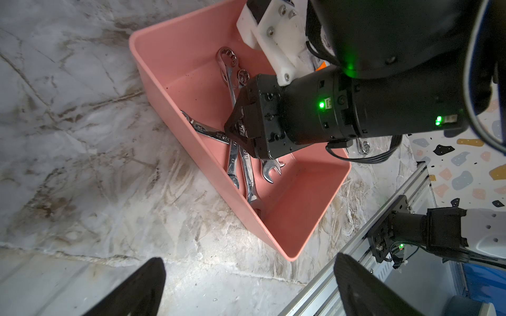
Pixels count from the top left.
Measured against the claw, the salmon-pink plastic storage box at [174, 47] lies left.
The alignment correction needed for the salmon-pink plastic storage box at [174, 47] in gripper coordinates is 7 centimeters to the left and 10 centimeters up.
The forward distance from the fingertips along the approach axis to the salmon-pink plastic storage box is 13 centimeters.
